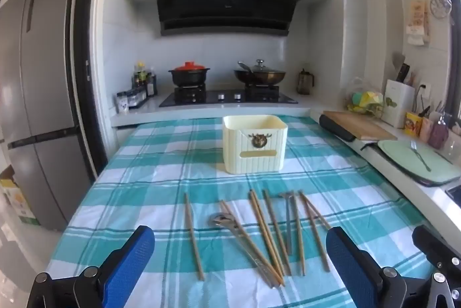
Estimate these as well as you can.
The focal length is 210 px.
(1) Tell me if the cream utensil holder at (254, 142) would slide into a 3 inches opening without touching the sides. (Y/N)
Solution: N
(2) Which sits further from the lens, the wooden cutting board at (361, 126) or the cream utensil holder at (254, 142)?
Solution: I'd go with the wooden cutting board.
(3) Using depth, how far is the cream utensil holder at (254, 142) from the wooden cutting board at (361, 126)?
Solution: My estimate is 20.3 inches.
